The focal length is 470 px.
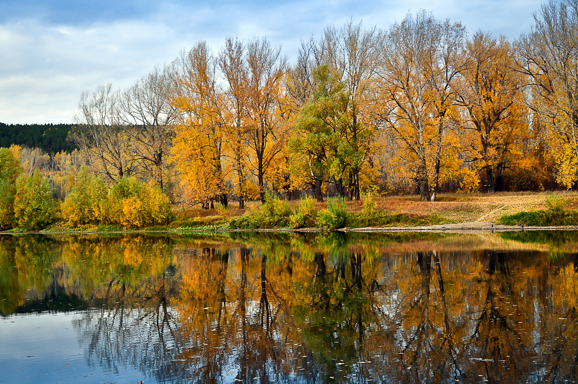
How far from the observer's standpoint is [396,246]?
2235 cm

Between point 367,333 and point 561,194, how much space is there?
101ft

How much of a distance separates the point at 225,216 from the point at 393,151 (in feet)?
58.4

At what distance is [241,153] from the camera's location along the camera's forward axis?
130 feet

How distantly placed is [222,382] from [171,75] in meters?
44.2

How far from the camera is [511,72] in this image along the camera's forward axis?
4128 cm

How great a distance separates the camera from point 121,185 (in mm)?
42818

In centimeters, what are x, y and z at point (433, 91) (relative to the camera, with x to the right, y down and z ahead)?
(1131, -783, 3654)

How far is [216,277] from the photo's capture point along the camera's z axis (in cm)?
1585

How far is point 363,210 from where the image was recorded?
34080 mm

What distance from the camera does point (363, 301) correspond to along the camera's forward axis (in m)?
11.4

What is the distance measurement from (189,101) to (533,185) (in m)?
32.7

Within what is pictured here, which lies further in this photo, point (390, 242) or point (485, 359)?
point (390, 242)

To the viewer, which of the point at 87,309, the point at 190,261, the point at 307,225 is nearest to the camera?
the point at 87,309

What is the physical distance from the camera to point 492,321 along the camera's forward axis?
9.16 m

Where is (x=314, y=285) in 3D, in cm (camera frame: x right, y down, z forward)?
(74, 273, 1375)

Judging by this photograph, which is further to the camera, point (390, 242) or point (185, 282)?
point (390, 242)

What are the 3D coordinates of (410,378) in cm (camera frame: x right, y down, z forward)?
(172, 264, 663)

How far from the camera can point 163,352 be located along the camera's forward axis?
27.2ft

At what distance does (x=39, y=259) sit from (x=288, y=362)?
20045 mm

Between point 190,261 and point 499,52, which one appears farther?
point 499,52

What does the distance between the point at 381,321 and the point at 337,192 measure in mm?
37377

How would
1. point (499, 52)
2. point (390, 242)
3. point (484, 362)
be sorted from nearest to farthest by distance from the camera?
point (484, 362) < point (390, 242) < point (499, 52)
